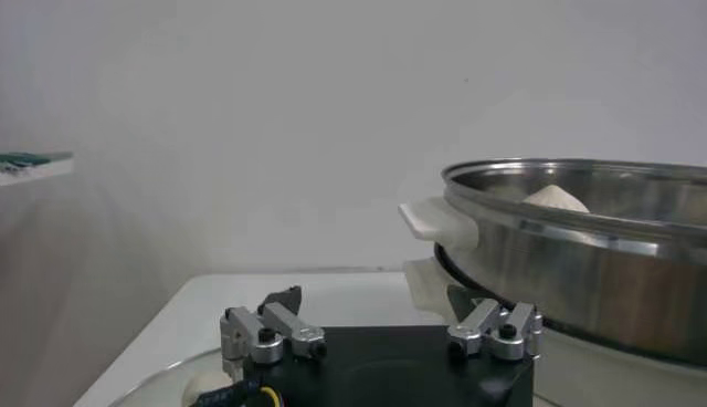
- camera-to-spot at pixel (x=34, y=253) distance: 625 millimetres.
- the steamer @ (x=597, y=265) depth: 192 millimetres.
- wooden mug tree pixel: Not in this picture.
